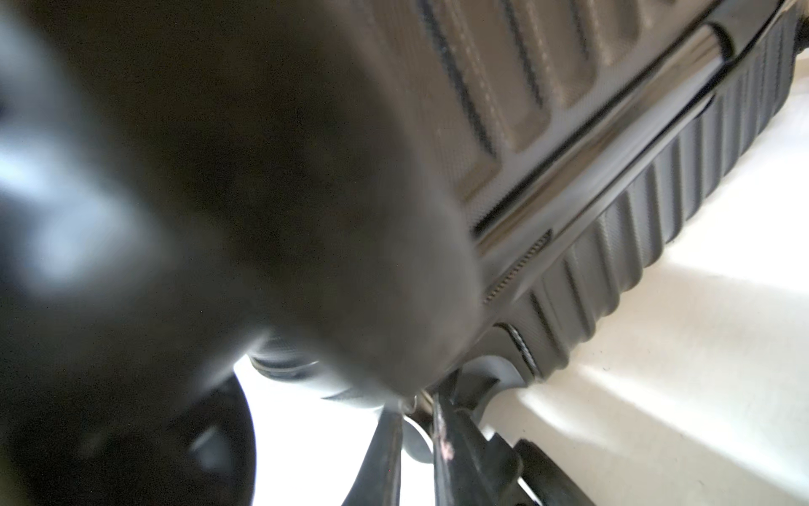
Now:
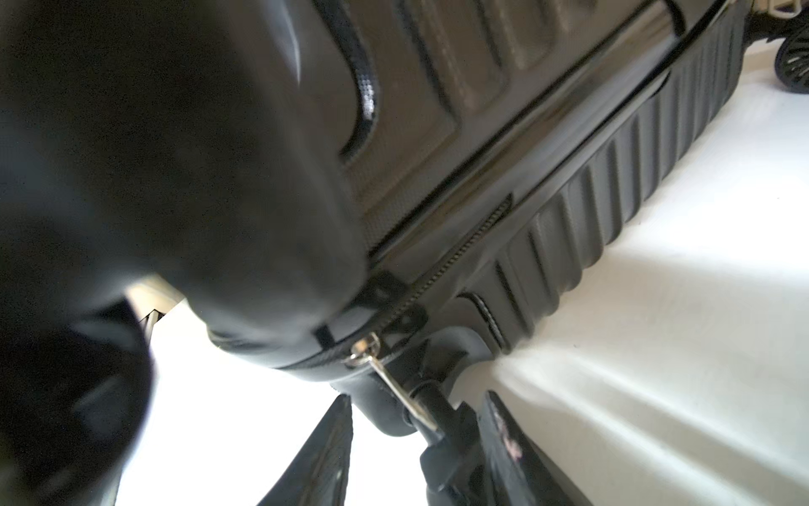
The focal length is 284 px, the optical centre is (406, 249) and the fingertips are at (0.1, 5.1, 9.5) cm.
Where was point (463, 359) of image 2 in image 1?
[494, 386]
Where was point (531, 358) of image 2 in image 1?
[565, 385]
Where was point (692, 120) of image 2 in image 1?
[738, 135]
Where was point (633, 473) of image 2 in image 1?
out of view
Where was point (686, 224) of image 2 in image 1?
[731, 243]
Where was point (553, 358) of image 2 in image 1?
[587, 384]
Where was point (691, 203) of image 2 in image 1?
[737, 220]
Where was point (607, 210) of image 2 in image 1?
[647, 233]
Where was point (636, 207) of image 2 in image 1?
[678, 227]
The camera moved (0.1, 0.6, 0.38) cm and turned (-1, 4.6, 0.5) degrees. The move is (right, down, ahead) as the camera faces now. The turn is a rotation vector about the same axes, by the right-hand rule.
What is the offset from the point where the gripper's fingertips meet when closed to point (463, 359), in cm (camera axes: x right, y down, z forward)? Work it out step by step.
In image 1: (494, 386)
Lens distortion: small, but non-square pixels can throw off triangulation
Depth ≈ 13.9 cm
Right of the camera ≈ 2.8 cm
Down from the camera ≈ 5.0 cm
From the fingertips = (right, down, depth) − fingertips = (2.8, 5.0, 13.9) − (0.1, 5.1, 9.5) = (2.7, -0.1, 4.4) cm
Between the fingers? no
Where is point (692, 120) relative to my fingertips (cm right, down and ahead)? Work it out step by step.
In image 1: (738, 135)
Lens distortion: small, but non-square pixels can throw off triangulation
Depth ≈ 16.7 cm
Right of the camera ≈ 16.9 cm
Down from the camera ≈ -7.1 cm
From the fingertips = (right, down, depth) − fingertips = (16.9, -7.1, 16.7) − (0.1, 5.1, 9.5) = (16.8, -12.2, 7.2) cm
Between the fingers? no
